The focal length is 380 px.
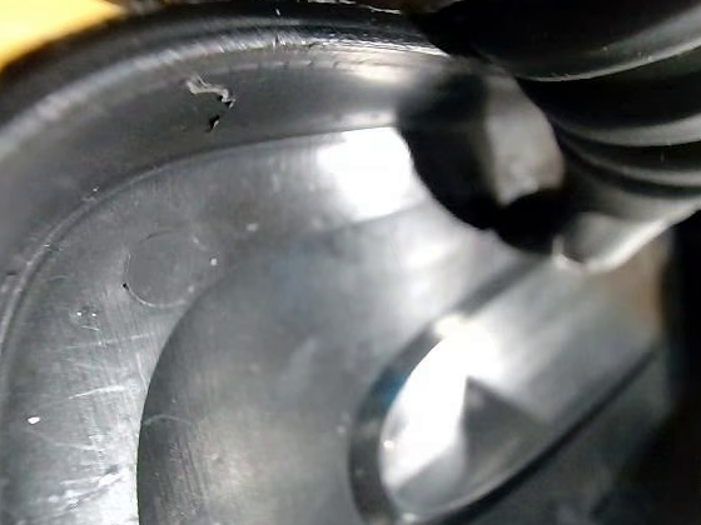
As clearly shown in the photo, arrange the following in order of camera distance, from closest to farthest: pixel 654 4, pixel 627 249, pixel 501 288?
pixel 654 4
pixel 627 249
pixel 501 288

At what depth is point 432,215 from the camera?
0.308 ft

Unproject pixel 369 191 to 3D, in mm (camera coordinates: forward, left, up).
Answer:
(83, -4, 16)

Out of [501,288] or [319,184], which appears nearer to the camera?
[319,184]

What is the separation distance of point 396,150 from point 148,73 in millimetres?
50

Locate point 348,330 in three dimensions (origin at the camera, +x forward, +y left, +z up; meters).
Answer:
(0.087, 0.000, -0.016)

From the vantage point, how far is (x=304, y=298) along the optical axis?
3.21 inches

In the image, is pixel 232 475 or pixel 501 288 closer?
pixel 232 475

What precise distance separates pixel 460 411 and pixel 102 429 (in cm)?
8.5

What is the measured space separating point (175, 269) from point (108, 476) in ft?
0.12

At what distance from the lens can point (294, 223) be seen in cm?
7.6

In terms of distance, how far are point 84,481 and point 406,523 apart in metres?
0.08

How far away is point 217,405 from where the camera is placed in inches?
2.94

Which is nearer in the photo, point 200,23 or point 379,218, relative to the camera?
point 200,23

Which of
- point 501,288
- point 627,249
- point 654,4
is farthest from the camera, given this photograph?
point 501,288

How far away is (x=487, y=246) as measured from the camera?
10.3 centimetres

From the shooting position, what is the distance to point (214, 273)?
71 mm

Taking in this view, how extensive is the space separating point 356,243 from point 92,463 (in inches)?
2.42

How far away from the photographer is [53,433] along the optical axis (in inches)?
2.37

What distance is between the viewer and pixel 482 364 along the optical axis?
10.8 centimetres

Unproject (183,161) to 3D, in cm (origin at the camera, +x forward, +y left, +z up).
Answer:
(6.5, 2.8, 1.7)

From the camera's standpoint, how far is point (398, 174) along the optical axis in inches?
3.36
